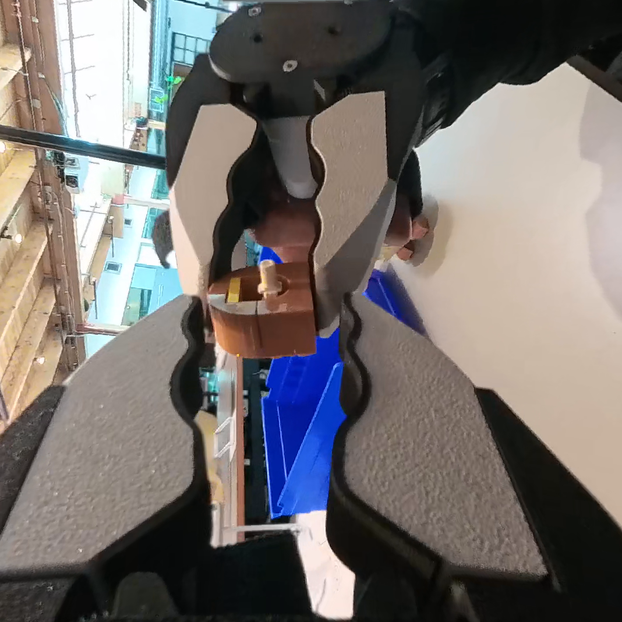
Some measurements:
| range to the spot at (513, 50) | 25.5 centimetres |
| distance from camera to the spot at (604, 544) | 6.6 centimetres |
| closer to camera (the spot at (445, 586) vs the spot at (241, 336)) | the spot at (445, 586) |
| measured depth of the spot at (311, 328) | 13.2 centimetres |
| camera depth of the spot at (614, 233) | 30.0 centimetres |
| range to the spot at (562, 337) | 32.4 centimetres |
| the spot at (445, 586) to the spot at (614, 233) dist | 29.9 centimetres |
